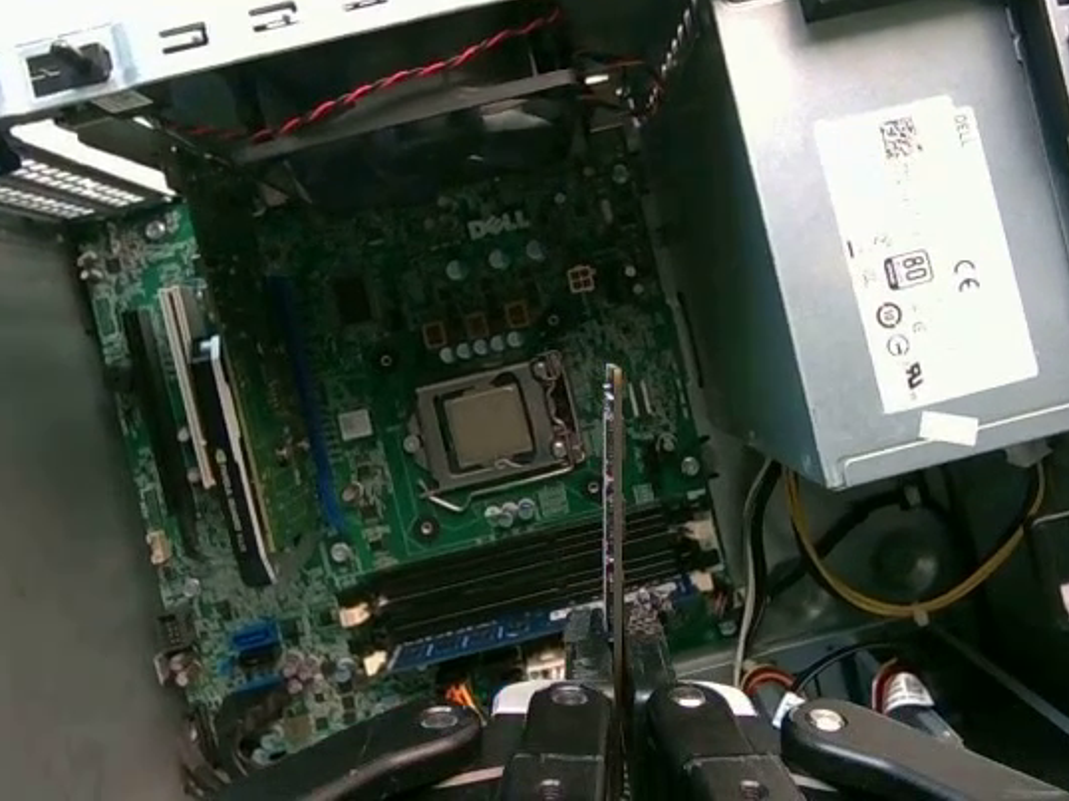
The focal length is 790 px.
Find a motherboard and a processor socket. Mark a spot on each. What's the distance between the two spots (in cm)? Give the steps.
Motherboard: at (360, 392), depth: about 34.4 cm
Processor socket: at (497, 428), depth: about 33.9 cm
Offset in the image plane: about 6.2 cm
Depth offset = 34.4 - 33.9 = 0.5 cm
Total distance = sqrt(offset in the image plane^2 + depth offset^2) = sqrt(6.2^2 + 0.5^2) = 6.2 cm
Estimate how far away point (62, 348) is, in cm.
32.1
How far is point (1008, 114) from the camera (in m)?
0.206
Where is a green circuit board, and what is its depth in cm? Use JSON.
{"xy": [507, 273], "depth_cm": 34.5}
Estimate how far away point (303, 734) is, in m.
0.340
